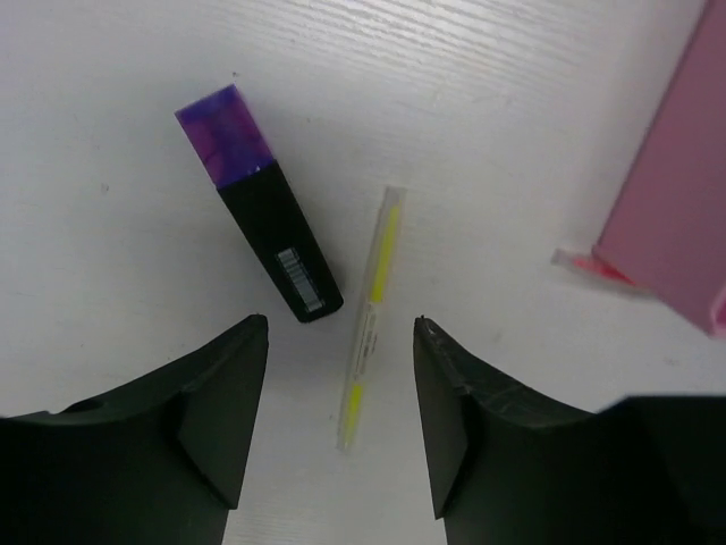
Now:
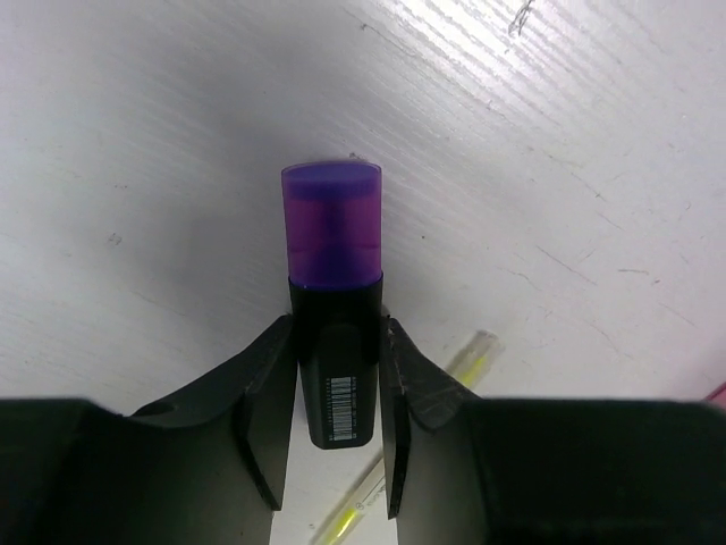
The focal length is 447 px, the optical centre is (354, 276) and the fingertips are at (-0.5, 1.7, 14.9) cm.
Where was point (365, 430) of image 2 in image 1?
[331, 296]
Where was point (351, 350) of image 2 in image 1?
[278, 224]
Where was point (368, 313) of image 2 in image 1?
[275, 191]
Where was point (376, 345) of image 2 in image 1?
[299, 218]
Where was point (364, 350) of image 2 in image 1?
[289, 222]
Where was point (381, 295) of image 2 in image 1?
[283, 175]
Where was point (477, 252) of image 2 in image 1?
[354, 120]
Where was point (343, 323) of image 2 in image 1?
[259, 204]
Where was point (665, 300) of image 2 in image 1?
[526, 116]
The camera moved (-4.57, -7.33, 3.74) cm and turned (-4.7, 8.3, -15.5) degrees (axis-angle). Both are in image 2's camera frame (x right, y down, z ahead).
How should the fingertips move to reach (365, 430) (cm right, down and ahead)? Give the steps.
In image 1: (331, 296)
Lens distortion: small
Without the rotation = (331, 296) rotated by (4.7, -8.3, 15.5) degrees = (266, 244)
Shift in y = 244 − 430 = -186 px
Pixels from centre = 244 − 276 = -32 px
Depth = (focal length × move down − pixels from centre × move ahead) / shift = (447 × (-7.33) − (-32) × 3.74) / (-186) = (-3276.51 − (-119.68)) / (-186) = -3156.83 / (-186) = 17.0 cm
Right of the camera = (x − centre x) × depth / focal length = (365 − 354) × 17.0 / 447 = 0.4 cm
Down from the camera = (y − centre y) × depth / focal length = (430 − 276) × 17.0 / 447 = 5.9 cm
From the fingertips = (right, down, depth) − fingertips = (0.4, 5.9, 17.0) − (-0.5, 1.7, 14.9) = (0.9, 4.2, 2.1) cm
If I closed now, would that point be between the fingertips? no
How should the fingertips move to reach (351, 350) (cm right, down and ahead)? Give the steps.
In image 1: (278, 224)
Lens distortion: small
Without the rotation = (278, 224) rotated by (4.7, -8.3, 15.5) degrees = (231, 156)
Shift in y = 156 − 350 = -194 px
Pixels from centre = 156 − 276 = -120 px
Depth = (focal length × move down − pixels from centre × move ahead) / shift = (447 × (-7.33) − (-120) × 3.74) / (-194) = (-3276.51 − (-448.8)) / (-194) = -2827.71 / (-194) = 14.6 cm
Right of the camera = (x − centre x) × depth / focal length = (351 − 354) × 14.6 / 447 = -0.1 cm
Down from the camera = (y − centre y) × depth / focal length = (350 − 276) × 14.6 / 447 = 2.4 cm
From the fingertips = (right, down, depth) − fingertips = (-0.1, 2.4, 14.6) − (-0.5, 1.7, 14.9) = (0.4, 0.7, -0.3) cm
If I closed now, would that point be between the fingertips? yes
